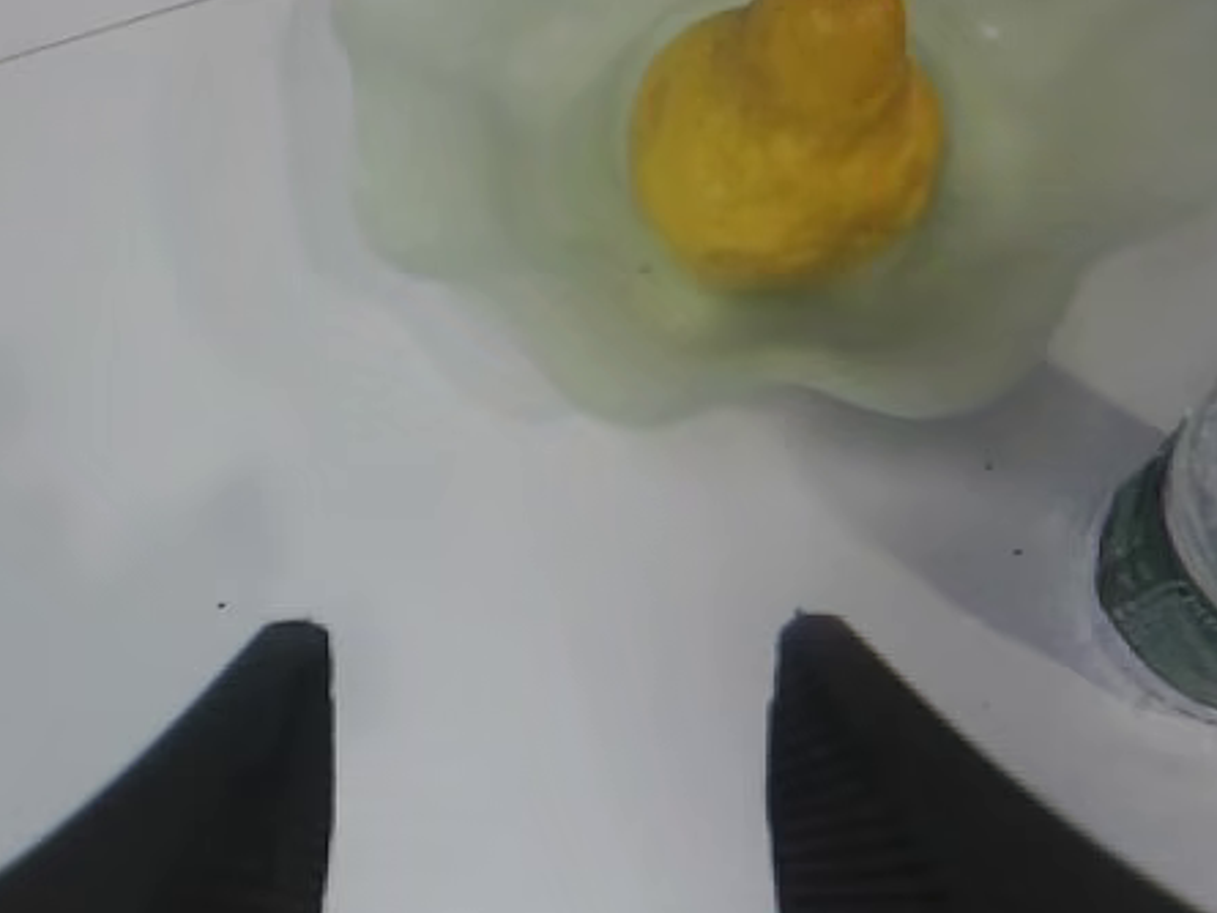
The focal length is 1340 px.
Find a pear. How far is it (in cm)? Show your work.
Location: (791, 129)
Endpoints: (637, 194), (925, 74)
Apparent span = √((925 − 637)² + (194 − 74)²) = 312 px
Physical span ≈ 7.2 cm
Distance = focal length × physical span / apparent span = 1340 × 7.2 / 312 = 30.9 cm
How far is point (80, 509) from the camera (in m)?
0.368
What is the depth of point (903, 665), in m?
0.316
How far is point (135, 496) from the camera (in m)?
0.367
